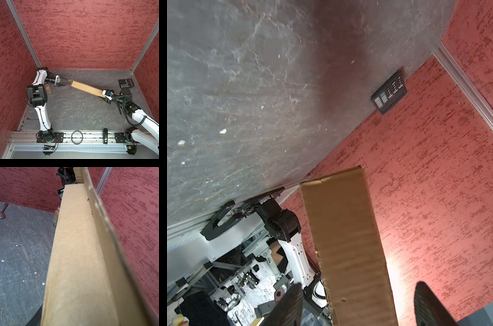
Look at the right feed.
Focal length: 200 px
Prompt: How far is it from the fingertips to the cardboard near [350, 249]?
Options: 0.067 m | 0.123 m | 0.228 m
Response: 0.067 m

